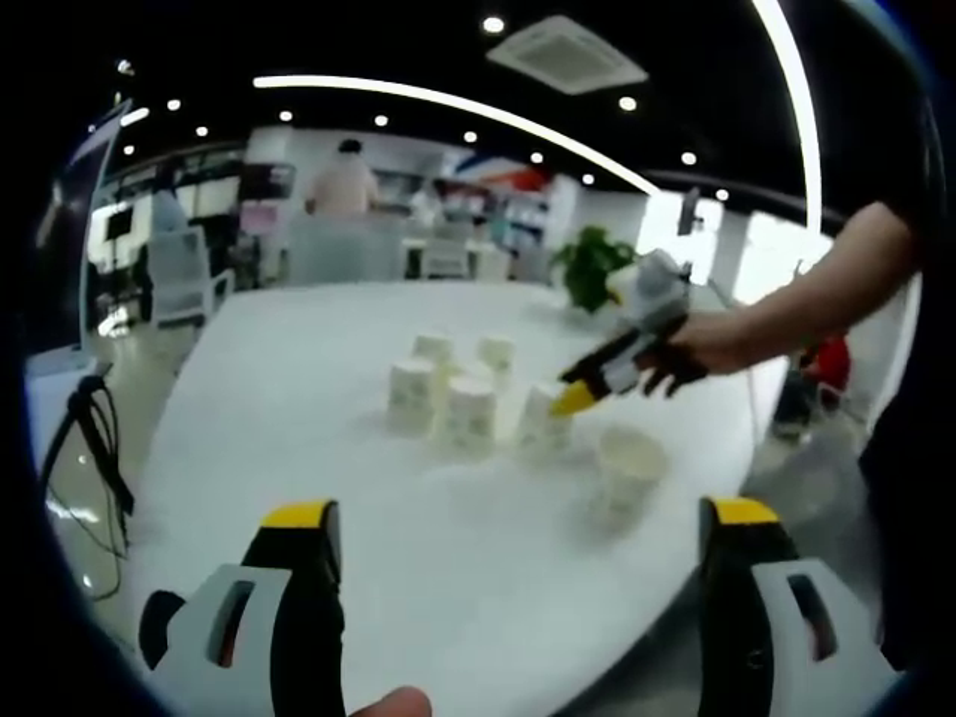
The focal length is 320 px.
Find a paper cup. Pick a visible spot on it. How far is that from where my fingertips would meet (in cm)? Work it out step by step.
Where the fingertips would meet: pixel (505, 491), depth ≈ 12.4 cm
Paper cup: pixel (466, 421), depth ≈ 32.7 cm
Ahead = object depth - fingertip depth = 32.7 - 12.4 = 20.3 cm
Right of the fingertips ≈ -4.4 cm
Down from the fingertips ≈ 0.5 cm
Total distance = √(ahead² + right² + down²) = √(20.3² + (-4.4)² + 0.5²) = 20.8 cm
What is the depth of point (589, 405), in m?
0.32
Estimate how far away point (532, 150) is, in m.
5.18
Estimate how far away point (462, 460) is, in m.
0.34
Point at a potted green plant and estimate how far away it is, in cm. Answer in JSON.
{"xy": [589, 260], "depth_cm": 83.1}
